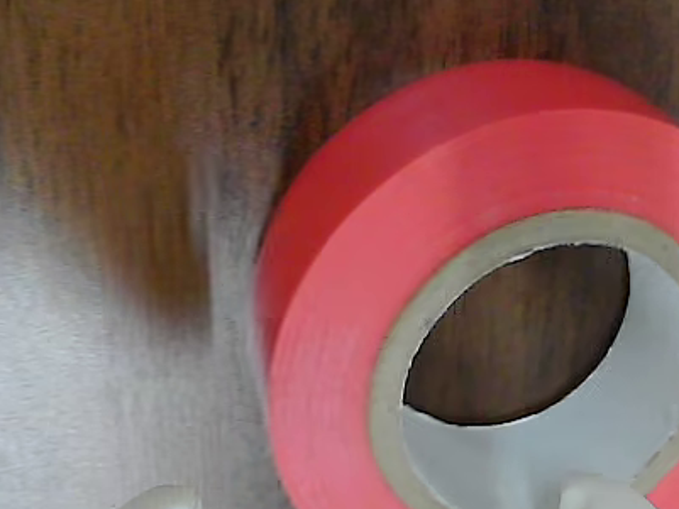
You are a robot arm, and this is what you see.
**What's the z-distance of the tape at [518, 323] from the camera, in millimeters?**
It's about 148 mm away.

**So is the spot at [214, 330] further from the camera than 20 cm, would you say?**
no

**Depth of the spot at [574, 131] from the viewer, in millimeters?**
About 105 mm from the camera.

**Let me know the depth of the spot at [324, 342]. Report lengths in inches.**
Its depth is about 4.3 in.

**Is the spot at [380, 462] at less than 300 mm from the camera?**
yes

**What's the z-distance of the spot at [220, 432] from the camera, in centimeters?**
Estimated at 14.9 cm.

